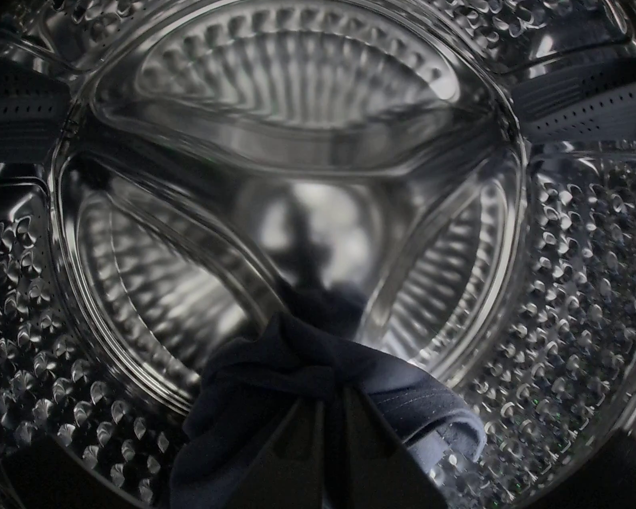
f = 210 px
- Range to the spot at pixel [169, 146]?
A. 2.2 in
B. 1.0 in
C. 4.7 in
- C
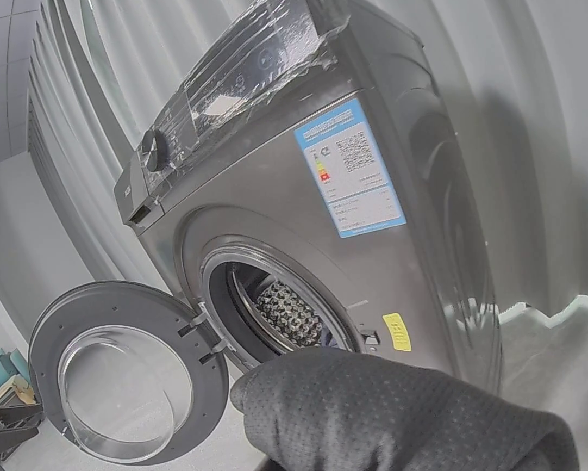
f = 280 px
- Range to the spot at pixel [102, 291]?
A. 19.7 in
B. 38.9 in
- A
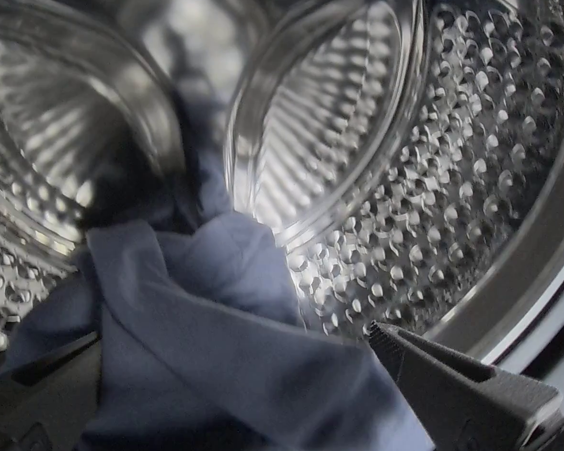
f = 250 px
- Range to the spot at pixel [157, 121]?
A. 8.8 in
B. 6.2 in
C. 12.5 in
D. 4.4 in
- B
